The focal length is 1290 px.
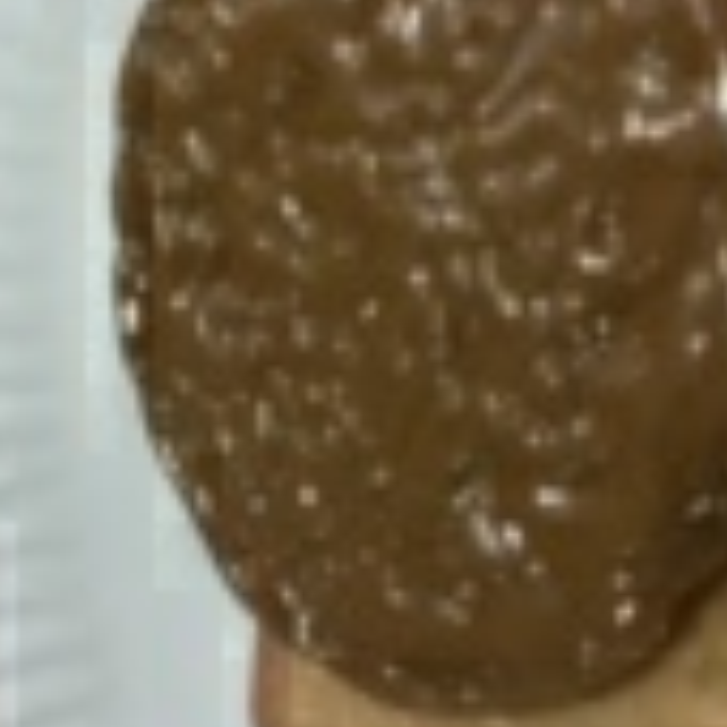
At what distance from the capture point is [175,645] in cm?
16.8

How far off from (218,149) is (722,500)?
0.058 meters

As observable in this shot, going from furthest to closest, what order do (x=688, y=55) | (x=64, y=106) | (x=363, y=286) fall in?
1. (x=64, y=106)
2. (x=363, y=286)
3. (x=688, y=55)

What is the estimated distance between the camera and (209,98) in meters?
0.121

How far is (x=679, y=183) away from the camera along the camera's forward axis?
9.2 cm

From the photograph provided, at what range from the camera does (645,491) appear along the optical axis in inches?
3.72

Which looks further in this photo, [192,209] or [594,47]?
[192,209]

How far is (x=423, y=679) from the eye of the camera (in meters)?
0.112

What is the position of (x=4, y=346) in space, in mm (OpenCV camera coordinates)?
(-47, -2, 174)

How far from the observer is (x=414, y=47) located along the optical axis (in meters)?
0.106

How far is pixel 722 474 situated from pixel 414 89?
0.132 feet

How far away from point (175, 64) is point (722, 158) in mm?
55

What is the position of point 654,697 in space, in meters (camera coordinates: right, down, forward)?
(0.023, 0.026, 0.099)

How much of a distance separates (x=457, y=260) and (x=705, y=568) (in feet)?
0.104

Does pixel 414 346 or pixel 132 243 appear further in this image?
pixel 132 243

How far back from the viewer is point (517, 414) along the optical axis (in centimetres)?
10.2

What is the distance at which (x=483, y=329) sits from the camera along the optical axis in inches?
4.11

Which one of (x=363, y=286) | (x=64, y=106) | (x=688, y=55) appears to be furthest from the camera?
(x=64, y=106)

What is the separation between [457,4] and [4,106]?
7.7 cm

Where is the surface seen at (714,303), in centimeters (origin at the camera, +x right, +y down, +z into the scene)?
(2.5, -0.4, 9.0)

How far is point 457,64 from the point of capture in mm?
104

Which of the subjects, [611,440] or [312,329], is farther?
[312,329]
